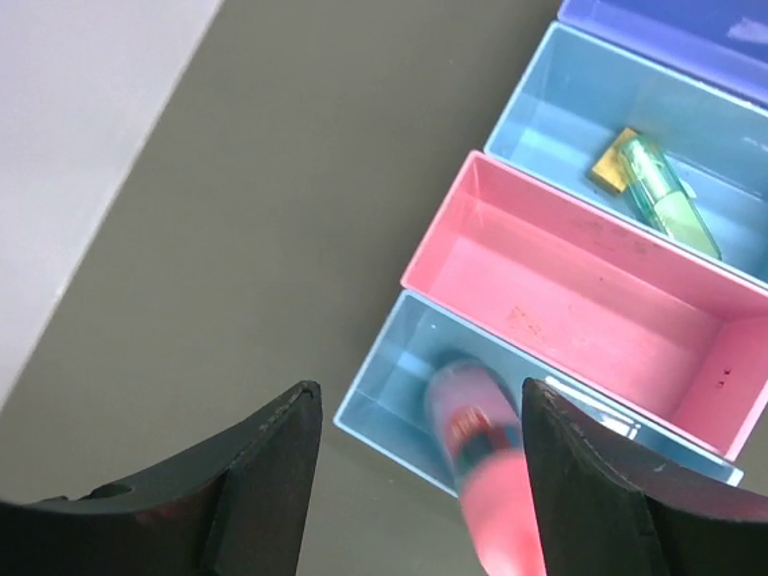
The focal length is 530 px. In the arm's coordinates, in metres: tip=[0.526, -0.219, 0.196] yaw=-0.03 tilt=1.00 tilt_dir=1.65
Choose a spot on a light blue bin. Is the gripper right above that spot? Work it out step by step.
Light blue bin: at (761, 172)
Spot straight below the gripper: (461, 391)
Offset right in the image ≈ 0.158 m
Offset up in the image ≈ 0.115 m
Image right, in the arm's axes = (cos(yaw), sin(yaw)) = (cos(-0.03), sin(-0.03)) = (1.000, -0.030)
Image up, in the arm's axes = (-sin(yaw), cos(yaw)) = (0.030, 1.000)
Move = offset right × image right + offset up × image up = 0.158 × (1.000, -0.030) + 0.115 × (0.030, 1.000) = (0.161, 0.110) m
New position = tip + move = (0.526, -0.219) + (0.161, 0.110) = (0.687, -0.109) m
Distance to move = √(0.161² + 0.110²) = 0.195 m
Lined up (within 0.02 m)? 0.195 ≥ 0.02, so no
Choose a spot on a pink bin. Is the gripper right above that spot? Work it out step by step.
Pink bin: at (683, 341)
Spot straight below the gripper: (461, 391)
Offset right in the image ≈ 0.120 m
Offset up in the image ≈ 0.028 m
Image right, in the arm's axes = (cos(yaw), sin(yaw)) = (cos(-0.03), sin(-0.03)) = (1.000, -0.030)
Image up, in the arm's axes = (-sin(yaw), cos(yaw)) = (0.030, 1.000)
Move = offset right × image right + offset up × image up = 0.120 × (1.000, -0.030) + 0.028 × (0.030, 1.000) = (0.121, 0.024) m
New position = tip + move = (0.526, -0.219) + (0.121, 0.024) = (0.647, -0.195) m
Distance to move = √(0.121² + 0.024²) = 0.123 m
Lined up (within 0.02 m)? 0.123 ≥ 0.02, so no
